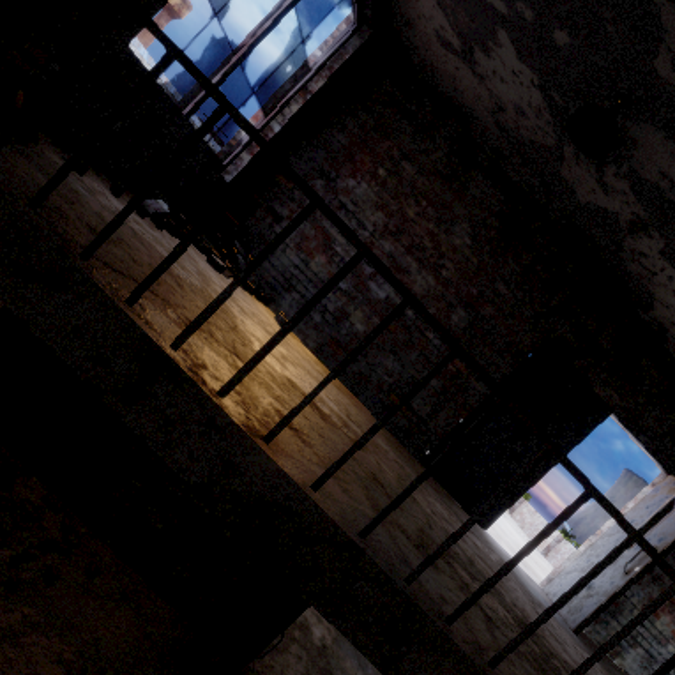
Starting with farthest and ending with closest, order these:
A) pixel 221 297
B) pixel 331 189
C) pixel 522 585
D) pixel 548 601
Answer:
pixel 331 189
pixel 548 601
pixel 522 585
pixel 221 297

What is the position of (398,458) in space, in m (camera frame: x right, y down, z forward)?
(0.63, 1.23, 5.51)

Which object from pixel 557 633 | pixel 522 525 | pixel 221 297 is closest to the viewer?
pixel 221 297

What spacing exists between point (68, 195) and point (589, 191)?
15.6 feet

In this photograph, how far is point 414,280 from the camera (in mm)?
7099

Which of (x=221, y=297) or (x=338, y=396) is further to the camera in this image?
(x=338, y=396)

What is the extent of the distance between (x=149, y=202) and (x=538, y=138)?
3.77m

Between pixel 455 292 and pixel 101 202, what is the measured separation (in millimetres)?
4422

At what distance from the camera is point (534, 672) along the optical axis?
267 cm

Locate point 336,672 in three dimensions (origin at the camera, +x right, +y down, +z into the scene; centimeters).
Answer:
(0, 547, 855)

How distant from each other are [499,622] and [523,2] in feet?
14.6

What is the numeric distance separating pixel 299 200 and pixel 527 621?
537cm

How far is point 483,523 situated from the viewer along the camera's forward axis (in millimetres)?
6690

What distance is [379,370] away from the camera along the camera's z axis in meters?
7.08

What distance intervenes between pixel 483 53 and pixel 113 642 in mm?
6880

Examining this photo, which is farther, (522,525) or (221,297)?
(522,525)

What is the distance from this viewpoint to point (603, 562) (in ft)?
6.88

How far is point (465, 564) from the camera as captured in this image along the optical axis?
3651 mm

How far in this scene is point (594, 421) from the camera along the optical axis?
261 inches

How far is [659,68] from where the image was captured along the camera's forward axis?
12.8 ft

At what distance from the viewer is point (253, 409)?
2.53 m

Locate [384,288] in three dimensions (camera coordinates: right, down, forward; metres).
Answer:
(0.61, -0.56, 7.12)

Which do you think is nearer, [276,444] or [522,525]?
[276,444]
